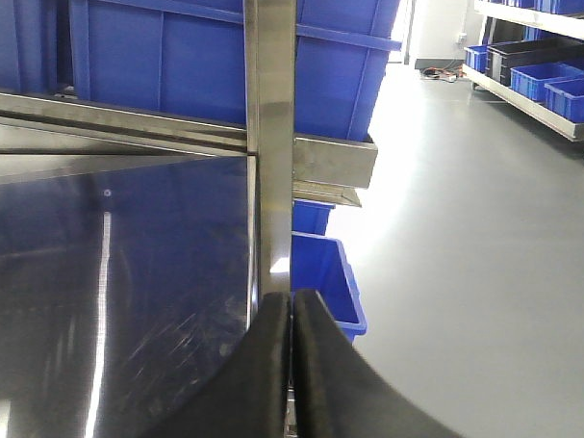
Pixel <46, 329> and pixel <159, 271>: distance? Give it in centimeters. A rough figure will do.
Around 9 cm
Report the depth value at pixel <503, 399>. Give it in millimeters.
Around 1252 mm
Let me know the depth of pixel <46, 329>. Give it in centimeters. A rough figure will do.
Around 33 cm
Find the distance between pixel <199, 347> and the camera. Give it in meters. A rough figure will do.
Around 0.32 m
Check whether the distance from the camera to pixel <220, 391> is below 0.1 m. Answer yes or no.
Yes
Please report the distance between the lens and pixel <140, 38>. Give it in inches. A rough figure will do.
Around 26 in
